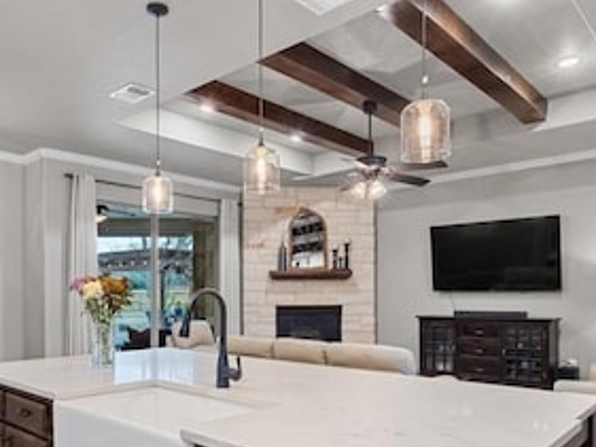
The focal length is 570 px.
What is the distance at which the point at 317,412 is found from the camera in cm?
184

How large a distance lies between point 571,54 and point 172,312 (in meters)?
5.46

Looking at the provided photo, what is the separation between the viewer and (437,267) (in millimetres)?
7434

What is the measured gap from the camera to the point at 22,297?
626 cm

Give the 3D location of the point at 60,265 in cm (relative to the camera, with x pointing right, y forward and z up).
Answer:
(-267, 615, -49)

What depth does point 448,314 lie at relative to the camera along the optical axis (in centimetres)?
738

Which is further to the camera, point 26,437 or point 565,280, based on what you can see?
point 565,280

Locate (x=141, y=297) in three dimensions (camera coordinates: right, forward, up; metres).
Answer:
(-2.09, 7.28, -1.00)

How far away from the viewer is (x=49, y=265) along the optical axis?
19.8 feet

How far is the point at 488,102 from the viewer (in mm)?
5943

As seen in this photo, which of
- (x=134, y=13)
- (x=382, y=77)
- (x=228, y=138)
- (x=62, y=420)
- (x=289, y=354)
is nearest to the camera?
(x=62, y=420)

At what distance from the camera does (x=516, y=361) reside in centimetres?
639

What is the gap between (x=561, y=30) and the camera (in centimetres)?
434

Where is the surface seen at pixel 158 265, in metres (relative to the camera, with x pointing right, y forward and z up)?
(-1.86, 7.34, -0.59)

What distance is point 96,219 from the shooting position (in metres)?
6.51

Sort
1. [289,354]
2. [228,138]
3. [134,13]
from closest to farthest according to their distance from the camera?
[134,13], [289,354], [228,138]

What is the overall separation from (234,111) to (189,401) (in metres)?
3.42

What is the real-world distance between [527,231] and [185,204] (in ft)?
14.0

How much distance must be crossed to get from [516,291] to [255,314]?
3414 mm

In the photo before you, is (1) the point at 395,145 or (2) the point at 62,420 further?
(1) the point at 395,145

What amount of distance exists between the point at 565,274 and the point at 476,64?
344cm

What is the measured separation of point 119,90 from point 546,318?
199 inches

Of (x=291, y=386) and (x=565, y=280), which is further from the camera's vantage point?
(x=565, y=280)
